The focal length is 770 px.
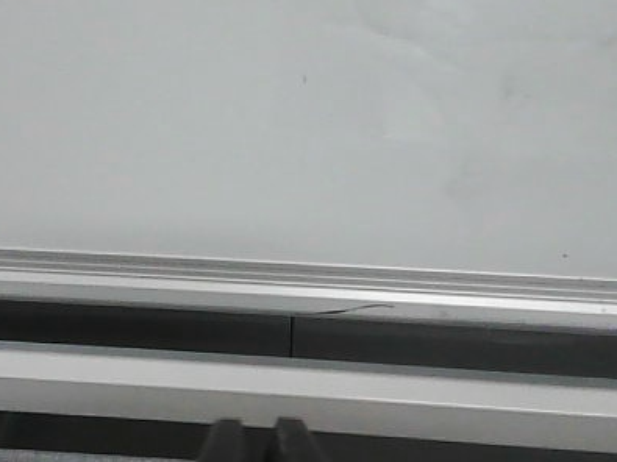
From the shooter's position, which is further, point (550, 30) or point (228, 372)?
point (228, 372)

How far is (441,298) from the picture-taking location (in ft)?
0.83

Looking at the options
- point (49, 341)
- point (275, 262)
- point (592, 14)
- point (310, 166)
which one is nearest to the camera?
point (592, 14)

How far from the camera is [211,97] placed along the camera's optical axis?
8.66 inches

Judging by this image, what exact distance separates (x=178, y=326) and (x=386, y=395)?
0.260 feet

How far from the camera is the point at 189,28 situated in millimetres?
209

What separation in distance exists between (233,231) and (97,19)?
7.6 cm

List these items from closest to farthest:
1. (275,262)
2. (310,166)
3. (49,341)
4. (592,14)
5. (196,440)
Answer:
(592,14) < (310,166) < (275,262) < (49,341) < (196,440)

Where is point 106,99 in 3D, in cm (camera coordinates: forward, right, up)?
(22.1, -5.8, 3.8)

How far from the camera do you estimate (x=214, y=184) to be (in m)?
0.24

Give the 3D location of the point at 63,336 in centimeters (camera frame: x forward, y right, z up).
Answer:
(27.9, -9.1, -3.9)

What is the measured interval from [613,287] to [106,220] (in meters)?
0.16

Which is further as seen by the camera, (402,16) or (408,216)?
(408,216)

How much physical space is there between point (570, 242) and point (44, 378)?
7.36 inches

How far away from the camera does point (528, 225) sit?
9.48 inches

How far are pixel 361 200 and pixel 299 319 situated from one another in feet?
0.17

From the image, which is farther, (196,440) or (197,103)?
(196,440)

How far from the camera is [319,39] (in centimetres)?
21.0

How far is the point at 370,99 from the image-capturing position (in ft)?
0.72

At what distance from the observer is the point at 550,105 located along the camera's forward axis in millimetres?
219

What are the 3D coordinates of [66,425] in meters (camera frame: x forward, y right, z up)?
(0.305, -0.098, -0.079)

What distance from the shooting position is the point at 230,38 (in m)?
0.21

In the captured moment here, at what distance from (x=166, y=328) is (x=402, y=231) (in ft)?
0.30
